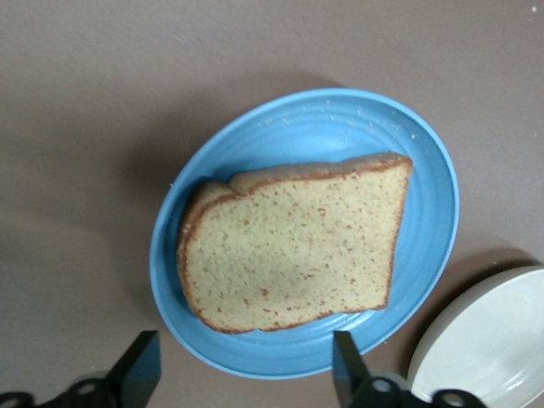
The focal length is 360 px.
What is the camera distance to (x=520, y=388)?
0.389 meters

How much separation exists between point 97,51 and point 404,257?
23.2 centimetres

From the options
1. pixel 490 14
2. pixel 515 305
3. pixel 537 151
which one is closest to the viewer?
pixel 490 14

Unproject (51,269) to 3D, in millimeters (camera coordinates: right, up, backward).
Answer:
(-128, -38, -207)

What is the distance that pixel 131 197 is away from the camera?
20.3 cm

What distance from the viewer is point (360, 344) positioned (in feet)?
0.865

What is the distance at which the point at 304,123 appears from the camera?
0.662 feet

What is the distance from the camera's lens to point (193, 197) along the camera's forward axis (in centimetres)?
19.2

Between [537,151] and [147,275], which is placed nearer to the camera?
[147,275]

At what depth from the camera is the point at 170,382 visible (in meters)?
0.264

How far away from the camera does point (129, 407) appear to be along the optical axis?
120 millimetres

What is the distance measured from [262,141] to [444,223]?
0.145m

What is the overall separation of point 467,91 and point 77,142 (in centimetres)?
23.9

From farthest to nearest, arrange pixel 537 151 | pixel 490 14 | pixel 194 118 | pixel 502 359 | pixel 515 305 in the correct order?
pixel 502 359, pixel 515 305, pixel 537 151, pixel 490 14, pixel 194 118

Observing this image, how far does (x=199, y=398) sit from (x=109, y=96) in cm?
23.1

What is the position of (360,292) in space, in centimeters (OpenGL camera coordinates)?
(5.9, -5.9, -23.9)

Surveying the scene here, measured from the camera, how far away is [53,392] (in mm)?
241

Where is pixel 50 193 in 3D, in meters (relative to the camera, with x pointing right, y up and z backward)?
(-0.118, 0.005, -0.190)

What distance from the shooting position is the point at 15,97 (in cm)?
16.8

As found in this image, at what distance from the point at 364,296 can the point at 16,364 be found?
22.9cm

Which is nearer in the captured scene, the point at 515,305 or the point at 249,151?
the point at 249,151

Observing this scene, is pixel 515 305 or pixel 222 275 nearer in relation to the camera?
pixel 222 275

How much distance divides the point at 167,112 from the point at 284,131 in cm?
6.3
